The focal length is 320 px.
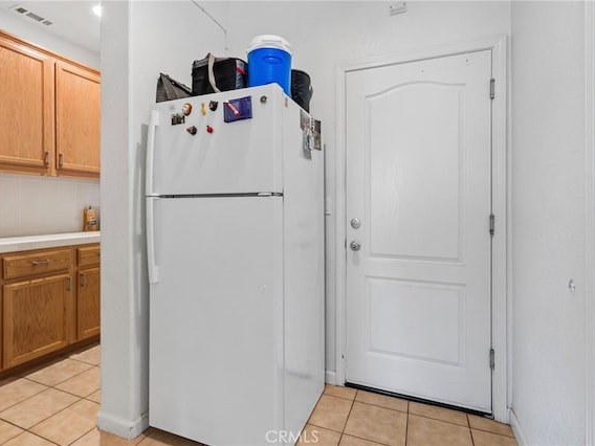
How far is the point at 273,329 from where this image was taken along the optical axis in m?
1.41

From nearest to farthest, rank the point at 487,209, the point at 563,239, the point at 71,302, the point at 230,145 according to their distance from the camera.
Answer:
the point at 563,239 → the point at 230,145 → the point at 487,209 → the point at 71,302

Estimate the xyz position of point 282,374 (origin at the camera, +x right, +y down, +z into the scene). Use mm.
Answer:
(-70, 689, 1452)

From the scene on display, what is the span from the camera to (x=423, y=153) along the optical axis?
6.32 ft

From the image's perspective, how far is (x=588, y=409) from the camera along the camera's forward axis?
98cm

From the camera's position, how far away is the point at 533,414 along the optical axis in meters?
1.45

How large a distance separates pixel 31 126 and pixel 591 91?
3.39 metres

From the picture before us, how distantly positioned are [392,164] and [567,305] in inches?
44.5

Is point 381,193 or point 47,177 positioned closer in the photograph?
point 381,193

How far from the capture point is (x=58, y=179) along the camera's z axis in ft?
9.63

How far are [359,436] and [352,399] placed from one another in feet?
1.07

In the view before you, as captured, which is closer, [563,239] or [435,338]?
[563,239]

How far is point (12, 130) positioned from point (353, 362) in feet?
9.92

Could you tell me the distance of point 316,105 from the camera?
218cm

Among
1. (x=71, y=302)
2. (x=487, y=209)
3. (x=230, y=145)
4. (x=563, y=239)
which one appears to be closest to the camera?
(x=563, y=239)

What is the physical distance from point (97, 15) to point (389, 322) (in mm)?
3263

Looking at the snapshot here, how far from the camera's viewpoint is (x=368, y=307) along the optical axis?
2082 mm

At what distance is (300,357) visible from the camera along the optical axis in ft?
5.47

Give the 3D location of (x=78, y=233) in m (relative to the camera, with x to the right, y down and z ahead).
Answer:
(-2.04, 0.10, 2.92)

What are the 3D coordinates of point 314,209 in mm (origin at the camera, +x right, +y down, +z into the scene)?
(102, -79, 1930)

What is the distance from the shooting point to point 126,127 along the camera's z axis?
1615mm

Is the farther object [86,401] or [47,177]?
[47,177]

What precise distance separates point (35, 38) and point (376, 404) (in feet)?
13.0
